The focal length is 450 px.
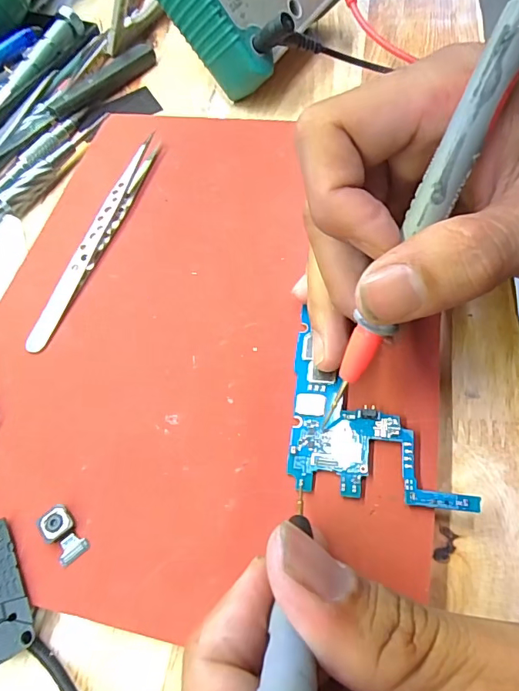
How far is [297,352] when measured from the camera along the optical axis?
7.01 inches

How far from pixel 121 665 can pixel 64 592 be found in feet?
0.095

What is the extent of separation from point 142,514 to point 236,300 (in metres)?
0.093

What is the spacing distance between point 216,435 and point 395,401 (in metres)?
0.066

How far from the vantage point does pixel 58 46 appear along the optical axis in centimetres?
30.0

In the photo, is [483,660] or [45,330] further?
[45,330]

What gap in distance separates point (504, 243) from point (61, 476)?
161mm

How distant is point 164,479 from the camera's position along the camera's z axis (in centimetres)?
16.1

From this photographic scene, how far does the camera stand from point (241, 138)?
249 millimetres

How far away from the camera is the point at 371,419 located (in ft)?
0.525

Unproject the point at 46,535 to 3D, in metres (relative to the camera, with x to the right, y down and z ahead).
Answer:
(-0.071, 0.063, 0.151)

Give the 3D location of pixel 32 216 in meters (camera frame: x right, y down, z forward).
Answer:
(-0.125, -0.071, 0.250)

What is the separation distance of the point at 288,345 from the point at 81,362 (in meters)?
0.087

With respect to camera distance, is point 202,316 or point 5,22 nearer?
point 202,316

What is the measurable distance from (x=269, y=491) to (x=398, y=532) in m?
0.043

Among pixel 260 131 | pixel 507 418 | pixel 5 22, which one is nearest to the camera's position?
pixel 507 418

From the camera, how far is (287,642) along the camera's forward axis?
8.7 cm

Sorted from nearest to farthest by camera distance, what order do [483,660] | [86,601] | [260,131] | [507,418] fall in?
[483,660]
[86,601]
[507,418]
[260,131]

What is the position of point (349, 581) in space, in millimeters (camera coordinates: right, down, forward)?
(19, 49, 93)

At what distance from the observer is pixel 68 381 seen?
185mm

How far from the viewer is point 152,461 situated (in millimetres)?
165

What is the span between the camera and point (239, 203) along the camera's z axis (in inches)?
8.88

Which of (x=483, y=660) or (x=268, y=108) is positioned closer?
(x=483, y=660)
